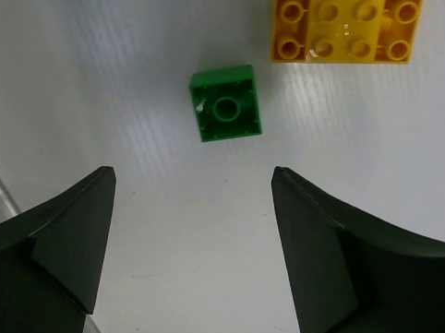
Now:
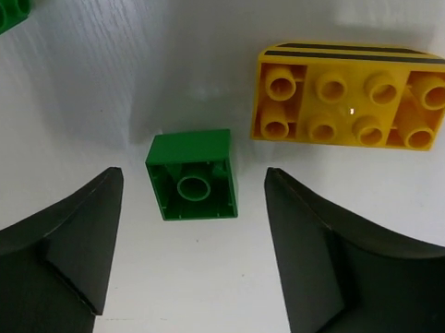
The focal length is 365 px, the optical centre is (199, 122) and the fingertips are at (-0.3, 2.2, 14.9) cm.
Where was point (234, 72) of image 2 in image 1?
[255, 16]
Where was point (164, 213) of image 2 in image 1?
[202, 134]
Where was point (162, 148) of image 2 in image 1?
[201, 77]
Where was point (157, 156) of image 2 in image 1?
[198, 81]
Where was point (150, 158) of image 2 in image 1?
[193, 83]
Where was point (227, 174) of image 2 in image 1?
[253, 93]
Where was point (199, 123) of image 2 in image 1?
[229, 61]
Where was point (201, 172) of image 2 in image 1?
[233, 92]
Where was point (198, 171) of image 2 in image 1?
[230, 93]
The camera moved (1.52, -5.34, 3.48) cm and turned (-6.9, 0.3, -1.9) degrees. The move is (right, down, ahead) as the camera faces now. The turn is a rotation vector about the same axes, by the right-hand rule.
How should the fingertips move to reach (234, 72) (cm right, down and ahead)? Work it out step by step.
Same point in image 1: (255, 16)
Lens distortion: small
Corrected for the turn = (255, 16) rotated by (6.9, -0.3, 1.9) degrees = (260, -32)
Shift in y = -32 - 72 = -104 px
Pixels from centre = -32 - 122 = -154 px
Depth = (focal length * move down - pixels from centre * move ahead) / shift = (365 * (-5.34) - (-154) * 3.48) / (-104) = (-1949.1 - (-535.92)) / (-104) = -1413.18 / (-104) = 13.6 cm
Right of the camera = (x - centre x) * depth / focal length = (234 - 199) * 13.6 / 365 = 1.3 cm
Down from the camera = (y - centre y) * depth / focal length = (72 - 122) * 13.6 / 365 = -1.9 cm
From the fingertips = (right, down, depth) - fingertips = (1.3, -1.9, 13.6) - (-0.3, 2.2, 14.9) = (1.6, -4.1, -1.3) cm
Between the fingers? no
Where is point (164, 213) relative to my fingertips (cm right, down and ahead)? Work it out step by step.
Same point in image 1: (202, 134)
Lens distortion: small
Corrected for the turn = (202, 134) rotated by (6.9, -0.3, 1.9) degrees = (200, 90)
Shift in y = 90 - 213 = -123 px
Pixels from centre = 90 - 122 = -32 px
Depth = (focal length * move down - pixels from centre * move ahead) / shift = (365 * (-5.34) - (-32) * 3.48) / (-123) = (-1949.1 - (-111.36)) / (-123) = -1837.74 / (-123) = 14.9 cm
Right of the camera = (x - centre x) * depth / focal length = (164 - 199) * 14.9 / 365 = -1.4 cm
Down from the camera = (y - centre y) * depth / focal length = (213 - 122) * 14.9 / 365 = 3.7 cm
From the fingertips = (right, down, depth) - fingertips = (-1.4, 3.7, 14.9) - (-0.3, 2.2, 14.9) = (-1.1, 1.5, 0.0) cm
Between the fingers? maybe
